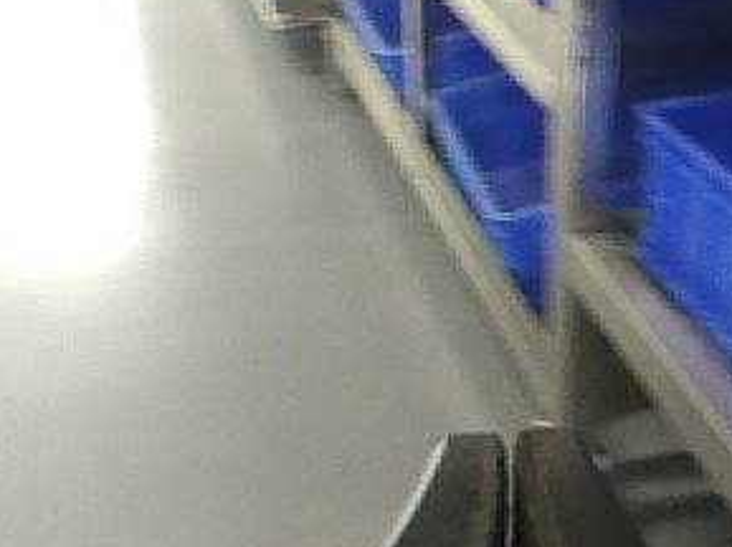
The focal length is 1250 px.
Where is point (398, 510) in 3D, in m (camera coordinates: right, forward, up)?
(0.042, 1.574, -0.293)

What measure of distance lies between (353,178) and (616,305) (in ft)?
3.877

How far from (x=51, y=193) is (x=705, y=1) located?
1.415 metres

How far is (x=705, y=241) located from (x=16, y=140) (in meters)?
1.774

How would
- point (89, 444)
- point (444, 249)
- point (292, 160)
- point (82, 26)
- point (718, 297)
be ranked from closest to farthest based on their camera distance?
point (718, 297) → point (89, 444) → point (444, 249) → point (292, 160) → point (82, 26)

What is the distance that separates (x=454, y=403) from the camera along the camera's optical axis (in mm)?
1752

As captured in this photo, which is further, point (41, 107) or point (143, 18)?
point (143, 18)

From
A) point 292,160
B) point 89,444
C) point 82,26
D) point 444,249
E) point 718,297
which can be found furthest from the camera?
point 82,26

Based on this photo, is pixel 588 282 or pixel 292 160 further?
pixel 292 160

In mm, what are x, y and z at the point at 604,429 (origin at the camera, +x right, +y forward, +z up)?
(292, 1529, -192)

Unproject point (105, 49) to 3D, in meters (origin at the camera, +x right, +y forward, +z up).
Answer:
(-0.612, 3.040, 0.533)

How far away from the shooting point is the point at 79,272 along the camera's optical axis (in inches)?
83.90

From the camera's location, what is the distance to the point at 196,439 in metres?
1.726

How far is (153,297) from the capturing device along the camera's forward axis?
2.048m

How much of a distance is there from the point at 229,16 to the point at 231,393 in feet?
5.326

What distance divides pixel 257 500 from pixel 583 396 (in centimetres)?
43.6

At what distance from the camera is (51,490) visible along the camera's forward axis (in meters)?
1.660

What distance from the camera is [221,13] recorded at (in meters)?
3.225

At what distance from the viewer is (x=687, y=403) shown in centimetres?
110.2

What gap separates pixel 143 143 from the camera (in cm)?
256.5

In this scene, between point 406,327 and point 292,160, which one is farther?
point 292,160

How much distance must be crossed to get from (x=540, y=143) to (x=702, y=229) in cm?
86.8

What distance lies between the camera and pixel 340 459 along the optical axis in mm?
1669
